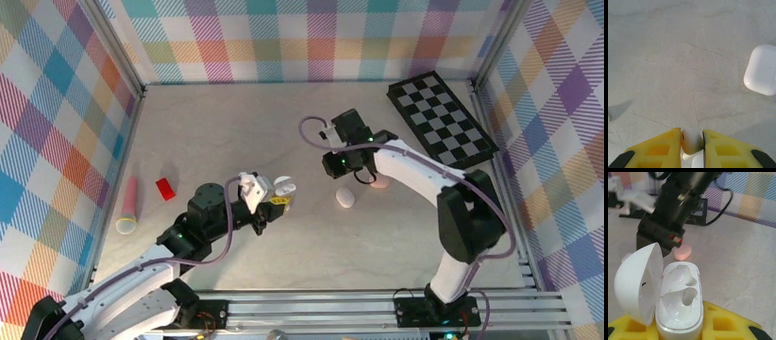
Give me the depth of pixel (760, 297). I need it in inches. Round it.
Answer: 14 in
From the camera's point of view, is the tabletop located at (758, 261) more than 42 in away?
Answer: no
what is distance of pixel (725, 274) to the camera
I need it in inches. Round it.
Answer: 16 in
i need the depth for the pink case located at (682, 252)
I need it in inches. Round it.
Answer: 16 in
If I'm looking through this camera, how far away is pixel (656, 223) in inches? Round it.
Answer: 8 in
Checking: how far is the pink case located at (682, 252) from the white charging case located at (680, 293) in inches? Round it.
Answer: 14 in
